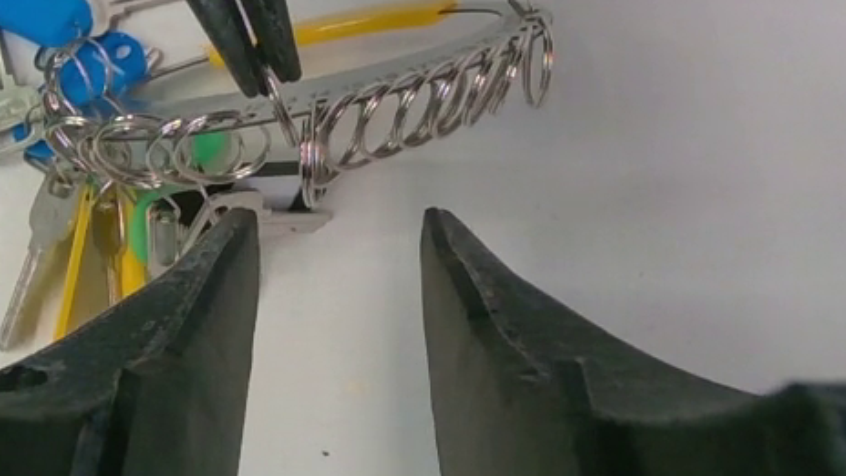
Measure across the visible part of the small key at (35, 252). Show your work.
True span ≈ 5.0 cm
Edges: (0, 349), (64, 178)
Apparent span = √((64 − 0)² + (349 − 178)²) = 183 px
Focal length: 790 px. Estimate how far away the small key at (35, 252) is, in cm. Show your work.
Distance = focal length × true span / apparent span = 790 × 5.0 / 183 = 21.6 cm
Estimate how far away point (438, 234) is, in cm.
12.6
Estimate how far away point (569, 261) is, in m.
0.253
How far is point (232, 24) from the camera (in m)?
0.143
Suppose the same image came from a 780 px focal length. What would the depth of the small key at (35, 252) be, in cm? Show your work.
Distance = focal length × true span / apparent span = 780 × 5.0 / 183 = 21.3 cm
